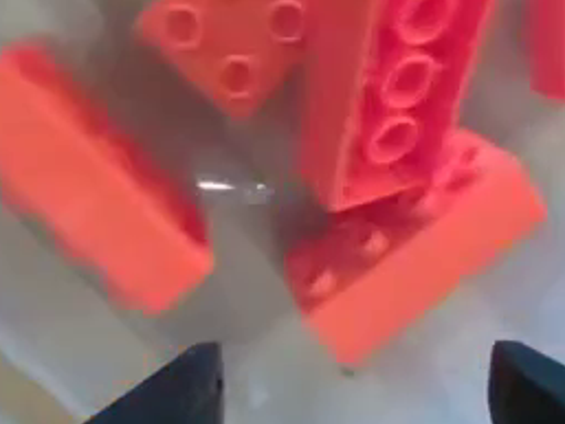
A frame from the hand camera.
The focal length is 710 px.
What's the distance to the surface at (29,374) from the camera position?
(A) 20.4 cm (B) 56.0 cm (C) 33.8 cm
(A) 20.4 cm
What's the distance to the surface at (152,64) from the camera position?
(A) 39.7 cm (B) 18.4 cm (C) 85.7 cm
(B) 18.4 cm
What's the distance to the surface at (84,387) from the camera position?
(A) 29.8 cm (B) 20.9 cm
(B) 20.9 cm
